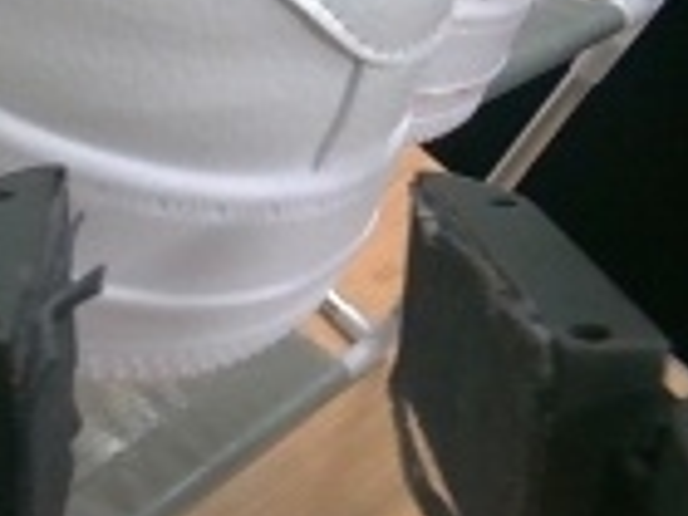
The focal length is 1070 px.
between the spot at [174, 115] and the spot at [528, 498] which is further from camera
=> the spot at [174, 115]
Which one's nearer, the spot at [552, 22] or the spot at [144, 95]?
=> the spot at [144, 95]
How far is the spot at [144, 282] from where the picture was taken (inches)?
=> approx. 6.0 in
Find the distance between the spot at [169, 135] and the camera. (in inches)
=> approx. 5.6 in
How far does the spot at [115, 66] lie from the point of view of this shot (inches)?
=> approx. 5.3 in
